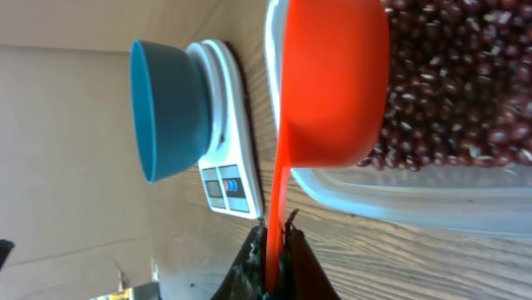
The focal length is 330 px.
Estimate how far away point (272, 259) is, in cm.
7.3
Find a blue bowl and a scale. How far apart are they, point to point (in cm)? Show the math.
Blue bowl: pixel (171, 101), depth ≈ 32.2 cm
Scale: pixel (227, 165), depth ≈ 38.4 cm
Difference across the image ≈ 8.4 cm
Depth difference = 38.4 - 32.2 = 6.2 cm
Distance = sqrt(difference across the image^2 + depth difference^2) = sqrt(8.4^2 + 6.2^2) = 10.4 cm
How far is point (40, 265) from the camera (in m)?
0.972
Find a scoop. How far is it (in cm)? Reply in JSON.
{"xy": [335, 45], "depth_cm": 9.1}
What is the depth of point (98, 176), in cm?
105.2
